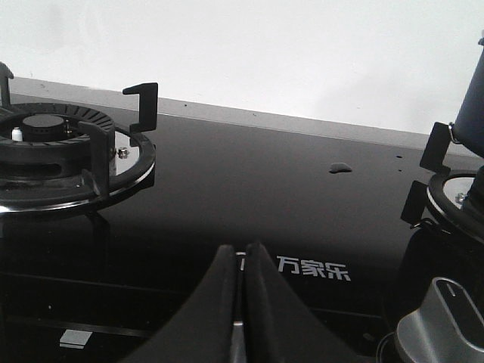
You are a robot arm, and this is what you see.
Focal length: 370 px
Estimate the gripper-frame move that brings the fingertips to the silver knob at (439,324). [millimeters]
In the gripper's frame, the offset from the fingertips to the silver knob at (439,324) is 99mm to the right, 68mm down and 49mm forward.
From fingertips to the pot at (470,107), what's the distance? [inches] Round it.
11in, roughly.
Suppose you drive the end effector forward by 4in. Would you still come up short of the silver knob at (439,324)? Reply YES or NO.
NO
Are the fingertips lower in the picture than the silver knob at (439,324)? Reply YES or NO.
NO.
